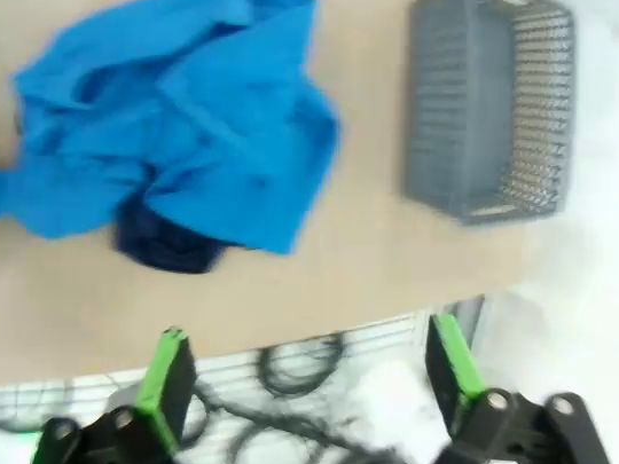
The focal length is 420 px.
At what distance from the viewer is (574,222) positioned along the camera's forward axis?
1544mm

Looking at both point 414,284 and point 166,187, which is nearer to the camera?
point 166,187

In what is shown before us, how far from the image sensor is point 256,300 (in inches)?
20.58

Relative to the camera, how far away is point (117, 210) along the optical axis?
39.1 centimetres

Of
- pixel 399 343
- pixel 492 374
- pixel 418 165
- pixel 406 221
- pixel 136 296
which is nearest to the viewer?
pixel 136 296

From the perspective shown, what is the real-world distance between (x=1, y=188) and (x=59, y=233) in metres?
0.078

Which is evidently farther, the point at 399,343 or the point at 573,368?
the point at 573,368

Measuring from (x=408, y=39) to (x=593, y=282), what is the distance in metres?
1.507

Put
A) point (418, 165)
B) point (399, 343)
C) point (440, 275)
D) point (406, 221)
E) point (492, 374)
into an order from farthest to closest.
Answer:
1. point (492, 374)
2. point (399, 343)
3. point (440, 275)
4. point (406, 221)
5. point (418, 165)

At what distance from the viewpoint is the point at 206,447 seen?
28.54 inches

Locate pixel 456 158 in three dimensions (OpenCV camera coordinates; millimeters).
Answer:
(164, -83, 440)

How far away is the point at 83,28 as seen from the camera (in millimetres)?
310

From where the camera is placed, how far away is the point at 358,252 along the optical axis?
0.561m

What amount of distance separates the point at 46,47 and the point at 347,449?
913mm

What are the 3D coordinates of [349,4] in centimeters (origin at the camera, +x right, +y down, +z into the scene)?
(4.7, -27.8, 45.3)

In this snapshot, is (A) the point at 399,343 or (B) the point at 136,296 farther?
(A) the point at 399,343

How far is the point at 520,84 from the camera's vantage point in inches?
21.96

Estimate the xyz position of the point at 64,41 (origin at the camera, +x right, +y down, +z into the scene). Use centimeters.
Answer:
(-22.5, -17.5, 30.6)

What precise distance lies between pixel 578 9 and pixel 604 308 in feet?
4.238

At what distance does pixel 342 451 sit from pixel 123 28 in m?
0.905

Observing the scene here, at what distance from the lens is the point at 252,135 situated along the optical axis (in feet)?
1.302

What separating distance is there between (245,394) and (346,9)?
0.655 metres

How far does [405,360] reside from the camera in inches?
33.70
